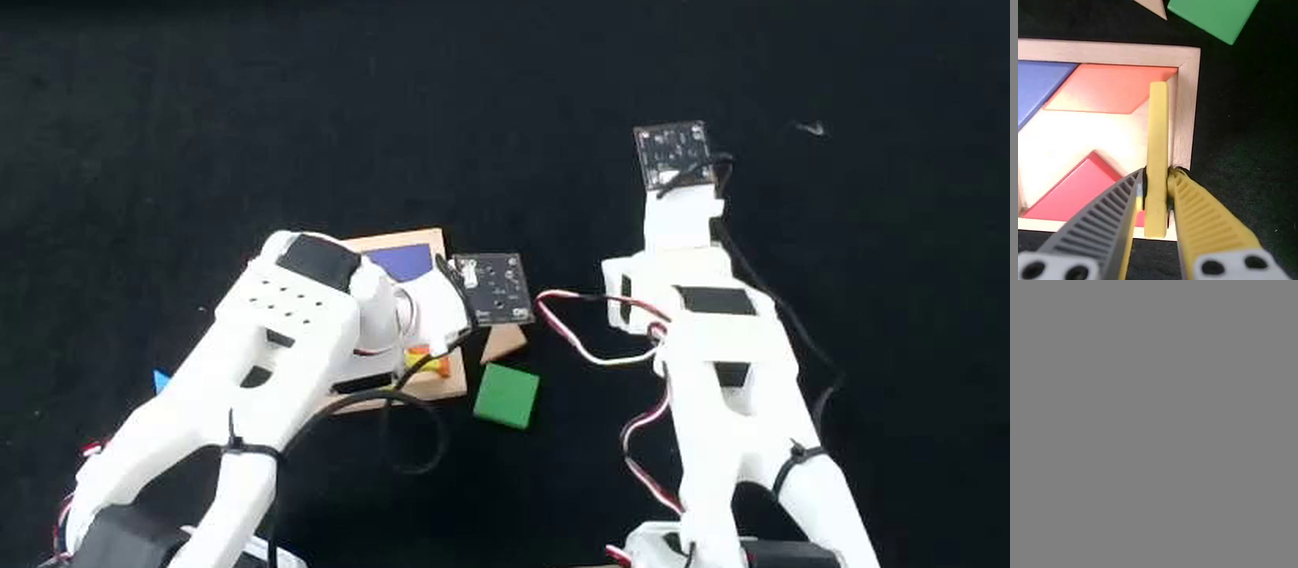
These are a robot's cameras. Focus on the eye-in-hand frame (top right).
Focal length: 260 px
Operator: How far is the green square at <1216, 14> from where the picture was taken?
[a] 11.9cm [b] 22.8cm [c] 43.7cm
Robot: [a]
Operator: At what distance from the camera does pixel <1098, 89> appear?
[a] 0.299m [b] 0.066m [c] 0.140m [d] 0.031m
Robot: [c]
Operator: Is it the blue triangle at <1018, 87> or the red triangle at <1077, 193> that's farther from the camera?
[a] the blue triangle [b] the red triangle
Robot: [b]
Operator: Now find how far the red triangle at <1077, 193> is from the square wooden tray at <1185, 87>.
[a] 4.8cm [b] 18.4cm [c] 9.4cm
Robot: [c]
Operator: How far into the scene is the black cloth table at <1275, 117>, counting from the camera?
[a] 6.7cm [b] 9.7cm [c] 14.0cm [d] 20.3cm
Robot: [c]
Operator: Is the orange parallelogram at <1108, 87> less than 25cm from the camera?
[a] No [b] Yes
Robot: [b]
